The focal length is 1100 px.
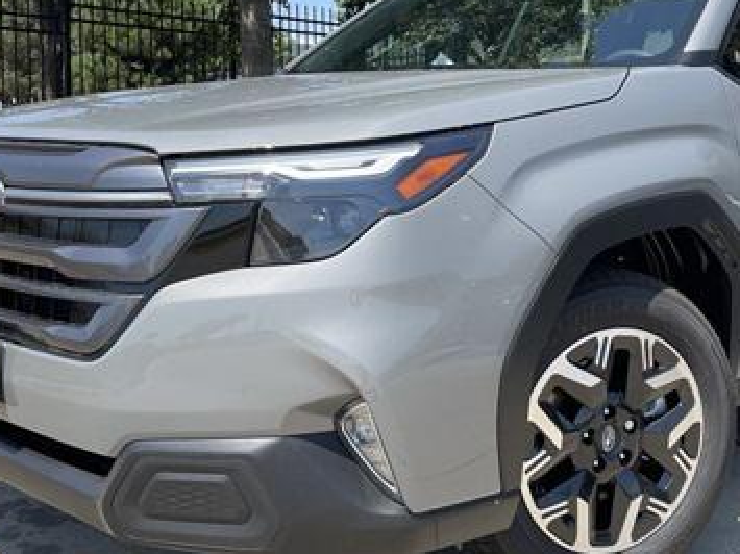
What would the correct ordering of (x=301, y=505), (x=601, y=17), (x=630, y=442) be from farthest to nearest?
1. (x=601, y=17)
2. (x=630, y=442)
3. (x=301, y=505)

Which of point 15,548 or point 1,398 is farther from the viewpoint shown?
point 15,548

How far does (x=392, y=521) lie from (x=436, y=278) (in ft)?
1.64

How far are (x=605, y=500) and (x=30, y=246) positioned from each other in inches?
59.2

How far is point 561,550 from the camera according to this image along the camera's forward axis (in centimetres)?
266

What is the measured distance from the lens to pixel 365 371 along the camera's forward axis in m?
2.16

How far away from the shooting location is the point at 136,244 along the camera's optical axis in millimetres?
2266

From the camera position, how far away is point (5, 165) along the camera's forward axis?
8.46 feet

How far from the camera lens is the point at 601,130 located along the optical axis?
2.58 metres

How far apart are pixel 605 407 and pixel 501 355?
0.50 meters

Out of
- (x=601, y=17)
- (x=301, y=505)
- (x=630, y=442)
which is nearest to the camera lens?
(x=301, y=505)

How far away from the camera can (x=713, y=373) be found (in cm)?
286

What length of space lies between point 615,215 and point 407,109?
59cm

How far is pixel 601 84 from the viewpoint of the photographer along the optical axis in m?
2.65

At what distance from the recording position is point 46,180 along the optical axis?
2.44m

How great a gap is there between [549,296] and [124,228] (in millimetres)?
921

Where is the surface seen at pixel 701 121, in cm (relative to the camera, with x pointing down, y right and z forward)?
(-41, 88, 285)

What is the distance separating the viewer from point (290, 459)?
2184 mm

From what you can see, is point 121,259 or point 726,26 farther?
point 726,26

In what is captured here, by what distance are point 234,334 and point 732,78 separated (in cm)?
168

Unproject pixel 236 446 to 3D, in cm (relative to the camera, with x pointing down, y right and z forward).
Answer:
(33, -26, 220)

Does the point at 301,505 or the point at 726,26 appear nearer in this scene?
the point at 301,505

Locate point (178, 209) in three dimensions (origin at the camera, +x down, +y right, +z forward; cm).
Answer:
(-14, -38, 223)
